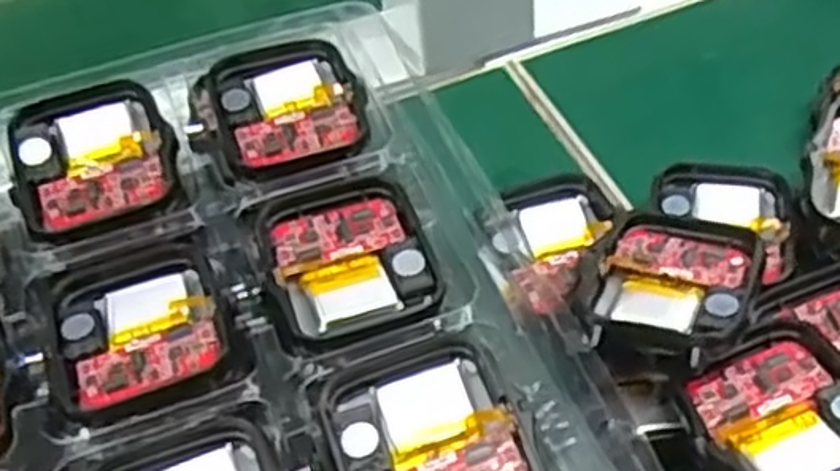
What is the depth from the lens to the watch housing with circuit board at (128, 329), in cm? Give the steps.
Opposite edges: (49, 351), (231, 351)
True span parallel to the image plane ≈ 4.0 cm
Apparent span = 231 - 49 = 182 px
Focal length ≈ 990 px
Depth = focal length × true span / apparent span = 990 × 4.0 / 182 = 21.8 cm
